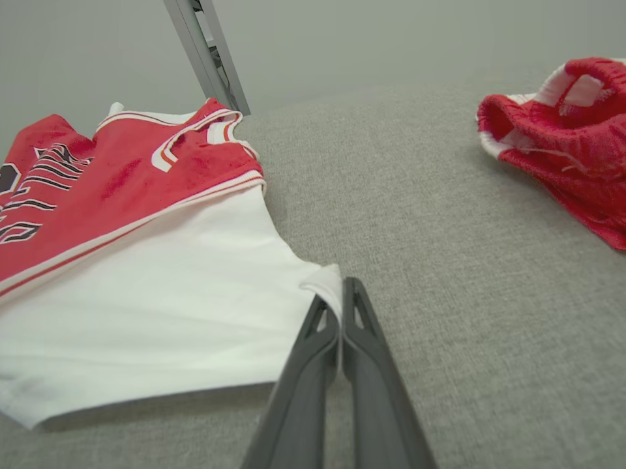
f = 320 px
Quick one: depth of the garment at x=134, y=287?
Approximately 14.3 cm.
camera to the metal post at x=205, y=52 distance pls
Approximately 57.9 cm.
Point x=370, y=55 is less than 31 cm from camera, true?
No.
